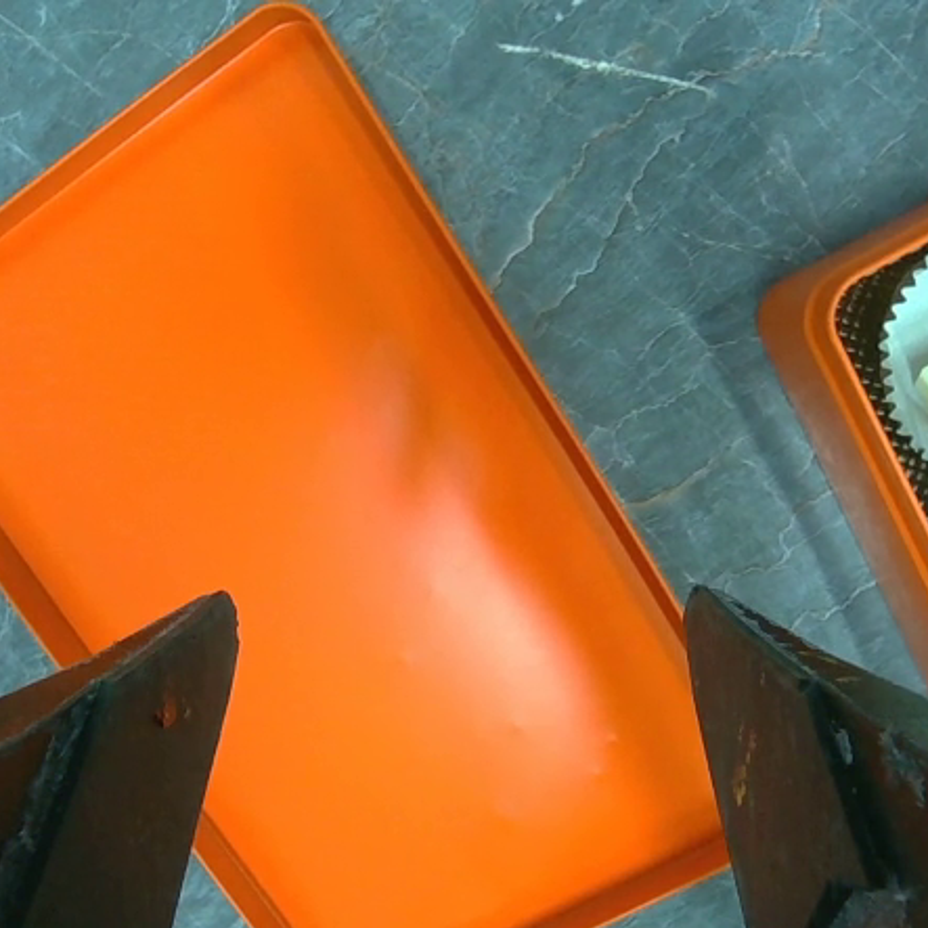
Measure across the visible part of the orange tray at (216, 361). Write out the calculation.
Real size ≈ 33.1 cm
Edge pixels: (58, 165), (604, 921)
Apparent size = √((604 − 58)² + (921 − 165)²) = 933 px
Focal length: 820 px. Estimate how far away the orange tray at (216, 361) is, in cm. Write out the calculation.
Depth = focal length × real size ÷ apparent size = 820 × 33.1 ÷ 933 = 29.1 cm
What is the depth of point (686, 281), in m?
0.263
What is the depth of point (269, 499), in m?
0.290
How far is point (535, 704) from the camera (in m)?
0.297
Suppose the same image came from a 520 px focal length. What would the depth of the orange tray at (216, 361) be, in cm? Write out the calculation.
Depth = focal length × real size ÷ apparent size = 520 × 33.1 ÷ 933 = 18.4 cm
